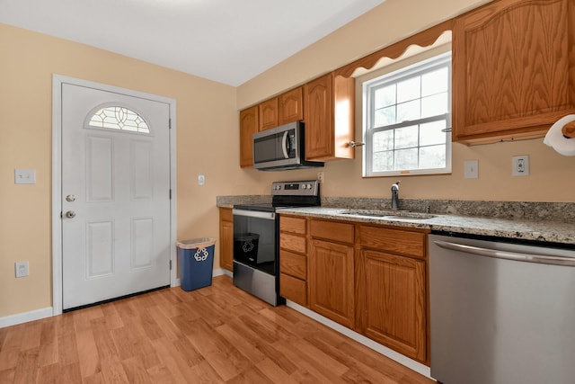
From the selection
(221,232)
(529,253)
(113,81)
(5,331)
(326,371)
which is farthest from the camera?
(221,232)

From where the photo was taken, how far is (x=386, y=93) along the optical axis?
7.95ft

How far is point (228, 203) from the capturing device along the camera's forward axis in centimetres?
349

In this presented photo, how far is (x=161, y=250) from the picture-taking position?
9.71 ft

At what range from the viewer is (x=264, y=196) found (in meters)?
3.73

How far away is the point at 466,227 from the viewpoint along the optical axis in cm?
131

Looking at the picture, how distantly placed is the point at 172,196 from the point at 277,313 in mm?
1723

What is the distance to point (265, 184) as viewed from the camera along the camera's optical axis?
12.1ft

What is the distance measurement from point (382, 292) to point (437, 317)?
1.07ft

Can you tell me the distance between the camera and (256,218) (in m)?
2.71

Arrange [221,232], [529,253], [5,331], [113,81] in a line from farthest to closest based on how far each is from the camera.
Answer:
[221,232]
[113,81]
[5,331]
[529,253]

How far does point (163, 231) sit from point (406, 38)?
9.53 ft

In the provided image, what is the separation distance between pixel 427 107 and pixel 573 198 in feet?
3.58

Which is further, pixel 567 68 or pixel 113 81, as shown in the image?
pixel 113 81

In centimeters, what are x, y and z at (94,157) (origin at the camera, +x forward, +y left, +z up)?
(255, 185, 33)

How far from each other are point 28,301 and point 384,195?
3169 mm

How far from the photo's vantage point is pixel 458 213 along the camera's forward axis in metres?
1.87

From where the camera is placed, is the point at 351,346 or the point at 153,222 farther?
the point at 153,222

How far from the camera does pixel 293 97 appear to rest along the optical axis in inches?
111

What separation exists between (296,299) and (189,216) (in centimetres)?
166

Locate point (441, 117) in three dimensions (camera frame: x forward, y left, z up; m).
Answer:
(2.06, -1.19, 0.57)

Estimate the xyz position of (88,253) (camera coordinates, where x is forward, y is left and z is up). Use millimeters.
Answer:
(2523, 1882, -578)

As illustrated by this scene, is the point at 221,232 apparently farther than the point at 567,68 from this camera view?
Yes
